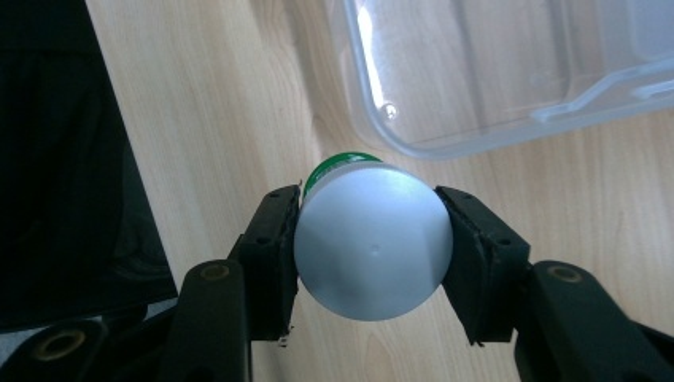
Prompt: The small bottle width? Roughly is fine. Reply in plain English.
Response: About 39 mm across.

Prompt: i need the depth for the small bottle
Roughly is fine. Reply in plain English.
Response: That's 82 mm.

